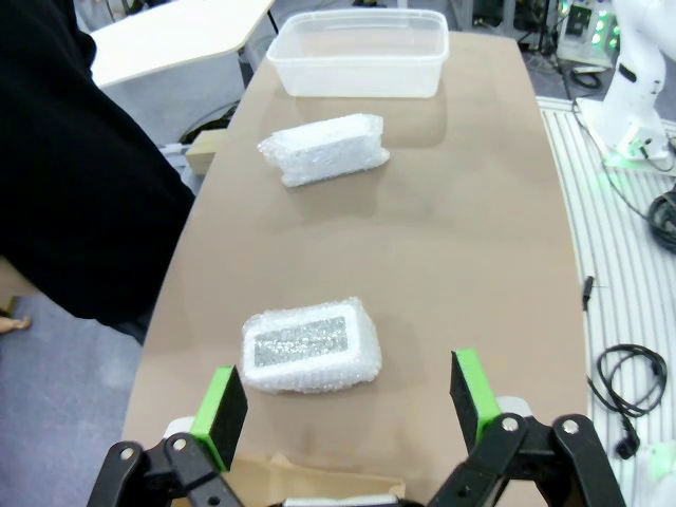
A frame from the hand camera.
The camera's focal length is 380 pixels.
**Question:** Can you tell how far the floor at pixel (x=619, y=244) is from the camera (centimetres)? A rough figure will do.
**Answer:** 61 cm.

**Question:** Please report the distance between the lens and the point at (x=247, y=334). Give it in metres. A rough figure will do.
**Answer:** 0.43 m.

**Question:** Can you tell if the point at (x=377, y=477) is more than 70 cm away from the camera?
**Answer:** No.

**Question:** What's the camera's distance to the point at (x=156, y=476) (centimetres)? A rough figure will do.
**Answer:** 9 cm.

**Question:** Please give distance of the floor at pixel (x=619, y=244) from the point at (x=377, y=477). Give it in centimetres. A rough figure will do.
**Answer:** 62 cm.

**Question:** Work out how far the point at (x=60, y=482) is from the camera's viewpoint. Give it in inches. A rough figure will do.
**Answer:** 49 in.

